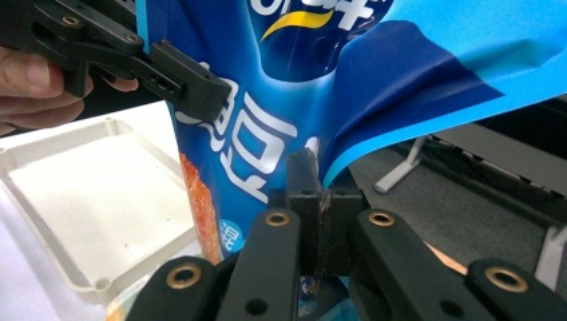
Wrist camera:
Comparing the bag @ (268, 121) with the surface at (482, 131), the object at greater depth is the surface at (482, 131).
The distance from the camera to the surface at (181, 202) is 45.1 centimeters.
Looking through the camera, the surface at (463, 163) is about 187.1 centimeters away.
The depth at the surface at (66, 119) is 18.5 centimeters.
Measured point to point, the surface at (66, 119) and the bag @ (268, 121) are 14.5 centimeters apart.
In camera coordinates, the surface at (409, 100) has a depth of 8.0 centimeters.
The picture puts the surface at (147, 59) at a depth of 12.0 centimeters.
